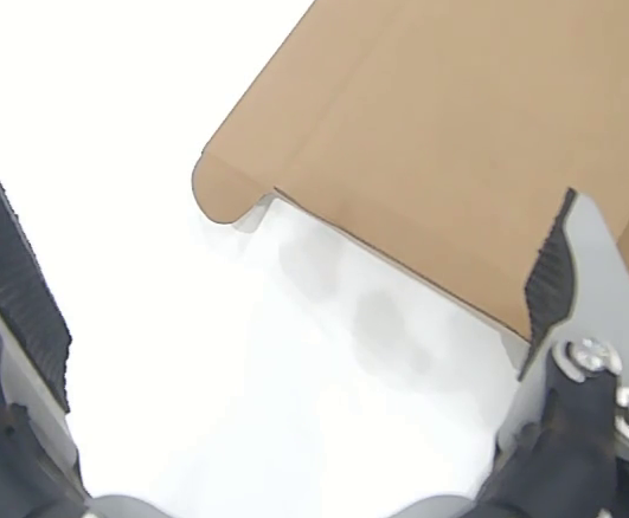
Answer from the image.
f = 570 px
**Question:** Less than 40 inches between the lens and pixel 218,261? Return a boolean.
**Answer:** True

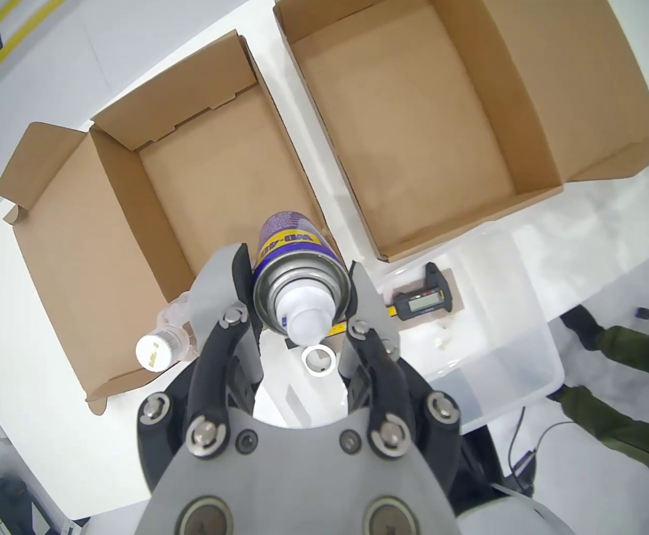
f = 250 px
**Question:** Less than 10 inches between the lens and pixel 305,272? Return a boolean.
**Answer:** True

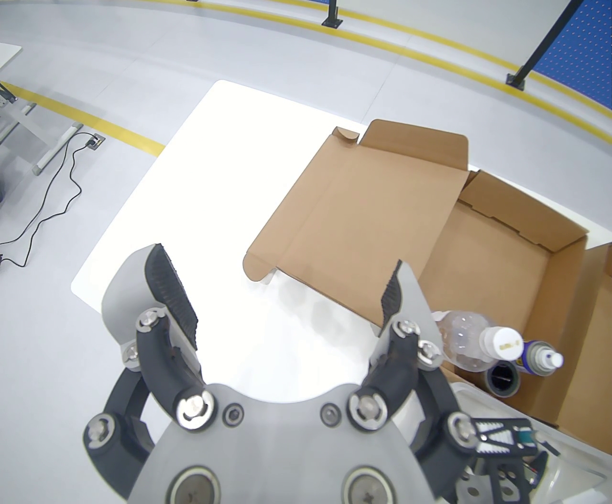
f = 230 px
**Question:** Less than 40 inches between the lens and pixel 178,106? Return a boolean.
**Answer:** False

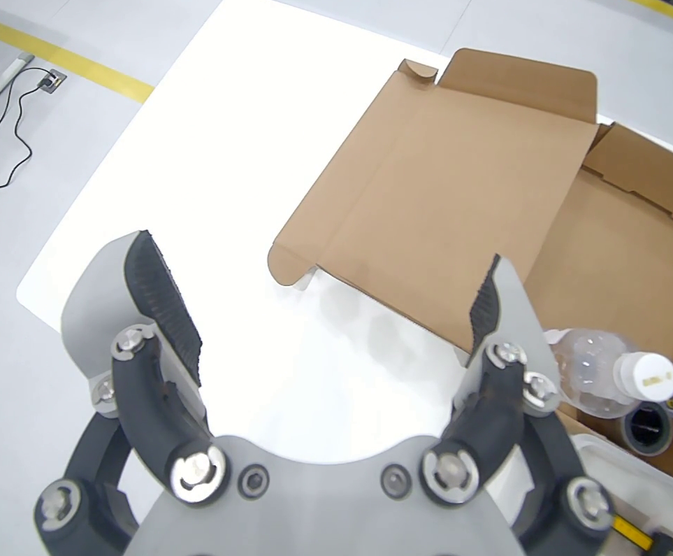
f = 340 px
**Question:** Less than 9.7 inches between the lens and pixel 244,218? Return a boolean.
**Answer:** False

